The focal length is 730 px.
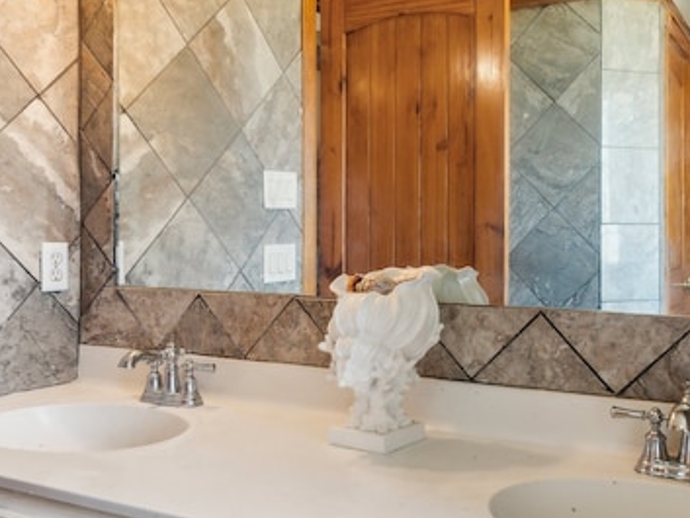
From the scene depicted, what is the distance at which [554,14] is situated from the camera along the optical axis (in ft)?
4.10

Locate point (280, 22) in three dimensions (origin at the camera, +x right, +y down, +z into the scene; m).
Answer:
(-0.14, -0.52, 1.59)

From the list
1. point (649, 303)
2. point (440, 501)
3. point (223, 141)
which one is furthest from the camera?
point (223, 141)

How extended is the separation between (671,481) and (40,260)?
4.66 feet

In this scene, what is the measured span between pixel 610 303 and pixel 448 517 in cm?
50

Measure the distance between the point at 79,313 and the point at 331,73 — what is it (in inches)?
34.5

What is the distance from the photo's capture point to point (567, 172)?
1233mm

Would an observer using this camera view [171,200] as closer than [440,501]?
No

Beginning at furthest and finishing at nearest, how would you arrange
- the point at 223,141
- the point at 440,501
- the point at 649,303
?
1. the point at 223,141
2. the point at 649,303
3. the point at 440,501

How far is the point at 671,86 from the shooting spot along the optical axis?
1136mm

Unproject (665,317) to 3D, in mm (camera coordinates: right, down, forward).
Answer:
(521, 95, 1145)

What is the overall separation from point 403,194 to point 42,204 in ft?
2.89

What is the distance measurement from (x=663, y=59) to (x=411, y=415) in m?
0.77

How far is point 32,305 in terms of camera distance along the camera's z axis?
1752 millimetres

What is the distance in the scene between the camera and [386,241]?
1446 millimetres

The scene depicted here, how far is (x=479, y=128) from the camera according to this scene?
1328mm

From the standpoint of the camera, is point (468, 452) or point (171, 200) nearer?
point (468, 452)

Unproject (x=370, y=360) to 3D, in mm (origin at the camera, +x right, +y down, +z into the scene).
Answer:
(44, 165, 1200)

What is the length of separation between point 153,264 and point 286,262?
1.26 ft

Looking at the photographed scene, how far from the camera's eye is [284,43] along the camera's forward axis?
159cm

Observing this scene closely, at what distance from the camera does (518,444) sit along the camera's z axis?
1.24m

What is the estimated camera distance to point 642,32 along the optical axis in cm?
117

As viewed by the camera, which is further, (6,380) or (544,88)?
(6,380)
